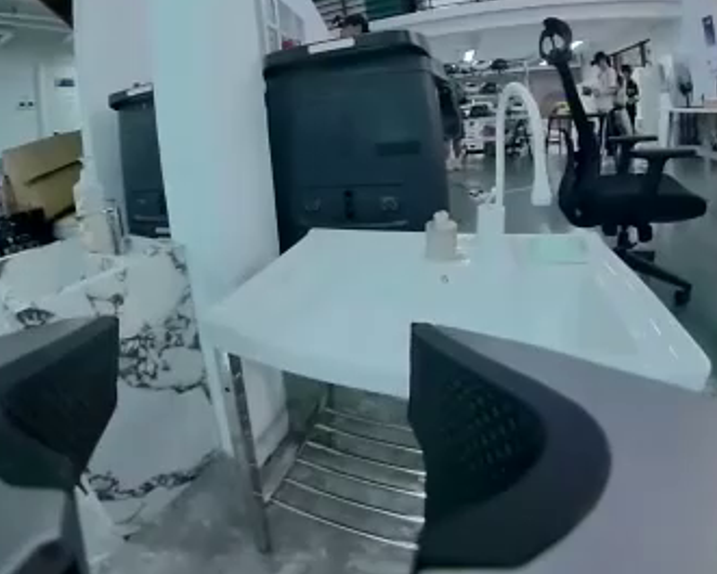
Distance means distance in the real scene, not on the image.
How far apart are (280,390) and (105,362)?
1.132m

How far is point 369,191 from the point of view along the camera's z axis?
0.936 metres

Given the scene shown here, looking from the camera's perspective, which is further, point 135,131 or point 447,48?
point 447,48

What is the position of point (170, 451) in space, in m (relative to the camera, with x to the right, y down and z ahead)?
(-0.523, 0.539, 0.907)

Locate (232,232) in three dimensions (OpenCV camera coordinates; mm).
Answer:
(-317, -128, 790)

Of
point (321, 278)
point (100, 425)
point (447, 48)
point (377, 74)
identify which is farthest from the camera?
point (447, 48)

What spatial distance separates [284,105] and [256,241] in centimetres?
42.6

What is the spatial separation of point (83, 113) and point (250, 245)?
3.749ft

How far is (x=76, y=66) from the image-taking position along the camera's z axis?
2.922ft

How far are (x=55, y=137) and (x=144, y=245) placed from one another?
4.150 feet

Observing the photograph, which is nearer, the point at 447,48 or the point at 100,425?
the point at 100,425

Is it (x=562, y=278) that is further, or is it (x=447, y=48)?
(x=447, y=48)

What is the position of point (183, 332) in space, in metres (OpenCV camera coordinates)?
(-0.480, 0.154, 0.869)

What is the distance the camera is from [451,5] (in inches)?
161.77

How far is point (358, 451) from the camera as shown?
95.3 centimetres

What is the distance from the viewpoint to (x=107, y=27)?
0.888m

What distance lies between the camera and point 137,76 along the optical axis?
3.711ft

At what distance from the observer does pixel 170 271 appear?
77.6cm

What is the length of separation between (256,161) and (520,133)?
5.531 meters

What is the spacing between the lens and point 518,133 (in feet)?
16.366

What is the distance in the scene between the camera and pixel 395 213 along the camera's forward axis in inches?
37.54

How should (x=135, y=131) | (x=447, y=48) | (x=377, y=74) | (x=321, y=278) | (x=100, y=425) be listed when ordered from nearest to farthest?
(x=100, y=425) < (x=321, y=278) < (x=377, y=74) < (x=135, y=131) < (x=447, y=48)

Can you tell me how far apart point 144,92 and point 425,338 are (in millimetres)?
1309
